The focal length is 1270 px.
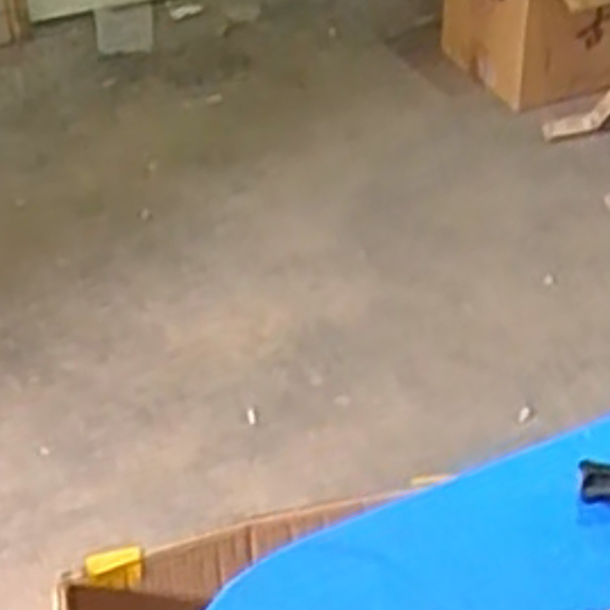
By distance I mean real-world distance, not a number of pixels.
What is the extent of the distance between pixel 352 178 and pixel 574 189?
32.7cm

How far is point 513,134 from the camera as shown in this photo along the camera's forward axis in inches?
77.51

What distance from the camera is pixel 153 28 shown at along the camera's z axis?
2.222m

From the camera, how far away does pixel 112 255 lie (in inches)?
68.24

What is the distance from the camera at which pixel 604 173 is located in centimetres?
186.4

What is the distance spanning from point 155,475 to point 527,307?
1.785 feet

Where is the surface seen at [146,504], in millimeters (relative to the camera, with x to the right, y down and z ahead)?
(-175, 220, 1410)

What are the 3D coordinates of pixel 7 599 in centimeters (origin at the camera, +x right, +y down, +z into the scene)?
(-30.2, 30.0, 130.8)

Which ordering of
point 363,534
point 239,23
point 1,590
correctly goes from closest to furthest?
point 363,534
point 1,590
point 239,23

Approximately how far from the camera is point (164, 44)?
2166 millimetres

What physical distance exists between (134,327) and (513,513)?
1.136m

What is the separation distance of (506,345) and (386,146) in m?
0.464

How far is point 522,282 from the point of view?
1687 mm

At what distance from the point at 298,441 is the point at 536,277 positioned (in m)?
0.422

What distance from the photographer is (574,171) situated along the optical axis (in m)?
1.881

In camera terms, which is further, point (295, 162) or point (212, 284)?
point (295, 162)

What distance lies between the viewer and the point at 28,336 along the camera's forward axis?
161.0 cm

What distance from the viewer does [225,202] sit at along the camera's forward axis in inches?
72.74

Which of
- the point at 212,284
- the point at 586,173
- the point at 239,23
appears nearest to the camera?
the point at 212,284

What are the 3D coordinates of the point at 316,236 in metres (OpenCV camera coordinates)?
(0.016, -0.095, 1.781)

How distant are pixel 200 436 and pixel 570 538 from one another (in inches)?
38.16

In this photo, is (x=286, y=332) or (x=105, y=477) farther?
(x=286, y=332)

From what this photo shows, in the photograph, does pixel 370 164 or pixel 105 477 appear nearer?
pixel 105 477
